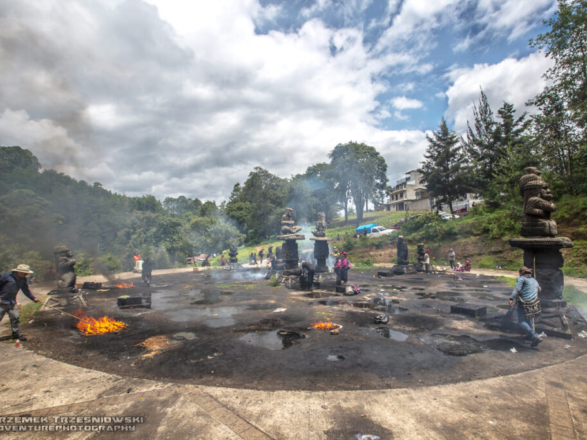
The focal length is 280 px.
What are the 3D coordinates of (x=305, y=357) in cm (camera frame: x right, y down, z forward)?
(25, 263, 529)

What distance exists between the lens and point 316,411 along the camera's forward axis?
3569 mm

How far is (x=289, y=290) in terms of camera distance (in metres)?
13.2

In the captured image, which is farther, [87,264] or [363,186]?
[363,186]

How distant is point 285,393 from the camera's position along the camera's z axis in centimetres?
402

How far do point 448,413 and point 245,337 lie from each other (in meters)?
4.37

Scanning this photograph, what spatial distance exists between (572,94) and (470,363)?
26111mm

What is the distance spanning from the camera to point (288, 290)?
13.1 metres

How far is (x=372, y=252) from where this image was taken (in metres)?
28.3

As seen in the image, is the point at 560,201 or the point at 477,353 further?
the point at 560,201

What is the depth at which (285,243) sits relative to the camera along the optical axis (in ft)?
52.5

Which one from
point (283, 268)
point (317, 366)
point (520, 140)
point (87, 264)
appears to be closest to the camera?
point (317, 366)

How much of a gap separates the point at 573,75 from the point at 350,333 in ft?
87.5

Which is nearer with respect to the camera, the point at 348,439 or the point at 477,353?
the point at 348,439

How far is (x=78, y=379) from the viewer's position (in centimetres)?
454

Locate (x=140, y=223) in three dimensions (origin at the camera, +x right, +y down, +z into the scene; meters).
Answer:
(-20.46, 0.41, 37.67)

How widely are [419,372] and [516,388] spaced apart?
131 centimetres

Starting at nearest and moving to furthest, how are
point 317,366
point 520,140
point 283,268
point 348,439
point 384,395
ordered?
point 348,439, point 384,395, point 317,366, point 283,268, point 520,140

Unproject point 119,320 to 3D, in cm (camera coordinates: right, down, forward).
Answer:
(-513, 297, 829)

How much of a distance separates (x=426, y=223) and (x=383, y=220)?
712 inches

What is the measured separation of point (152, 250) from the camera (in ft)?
106

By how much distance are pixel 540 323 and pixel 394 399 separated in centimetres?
516

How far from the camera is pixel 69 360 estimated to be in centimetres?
537
